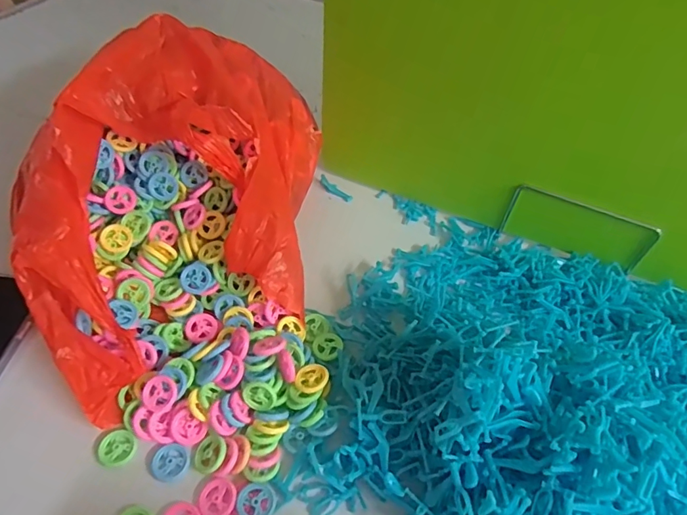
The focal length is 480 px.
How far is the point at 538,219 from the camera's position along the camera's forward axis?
1.974ft

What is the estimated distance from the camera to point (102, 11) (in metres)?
0.913

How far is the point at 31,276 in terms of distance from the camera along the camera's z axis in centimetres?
40.0

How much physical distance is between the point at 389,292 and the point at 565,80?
34.8cm

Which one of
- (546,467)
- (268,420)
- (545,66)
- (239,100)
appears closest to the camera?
(546,467)

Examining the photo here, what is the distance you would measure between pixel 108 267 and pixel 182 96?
0.191 metres

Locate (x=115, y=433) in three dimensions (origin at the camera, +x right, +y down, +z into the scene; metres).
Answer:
(-0.190, 0.146, 0.396)

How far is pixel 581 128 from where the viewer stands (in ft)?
1.929

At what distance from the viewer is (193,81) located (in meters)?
0.502

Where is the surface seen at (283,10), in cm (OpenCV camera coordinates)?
(-14.2, -58.6, 112.8)

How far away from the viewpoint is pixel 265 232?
450 mm

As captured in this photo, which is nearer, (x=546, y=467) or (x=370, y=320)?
(x=546, y=467)

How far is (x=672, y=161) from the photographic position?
1.784 ft

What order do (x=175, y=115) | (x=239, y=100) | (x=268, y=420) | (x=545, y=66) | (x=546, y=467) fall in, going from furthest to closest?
(x=545, y=66) > (x=239, y=100) > (x=175, y=115) > (x=268, y=420) > (x=546, y=467)

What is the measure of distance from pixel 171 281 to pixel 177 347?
0.237ft

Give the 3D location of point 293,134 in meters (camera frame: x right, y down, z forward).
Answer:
(-0.056, -0.139, 0.535)

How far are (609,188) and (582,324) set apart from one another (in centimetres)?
20.3

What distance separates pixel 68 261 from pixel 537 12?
55.7 cm

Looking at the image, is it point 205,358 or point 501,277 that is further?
point 501,277

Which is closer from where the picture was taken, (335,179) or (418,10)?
(418,10)

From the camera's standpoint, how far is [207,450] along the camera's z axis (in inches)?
15.34

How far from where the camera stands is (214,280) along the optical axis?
0.477 metres

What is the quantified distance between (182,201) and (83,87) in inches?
5.37
